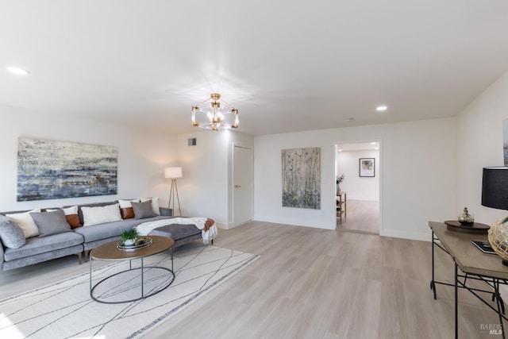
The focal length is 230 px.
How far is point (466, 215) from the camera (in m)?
2.292
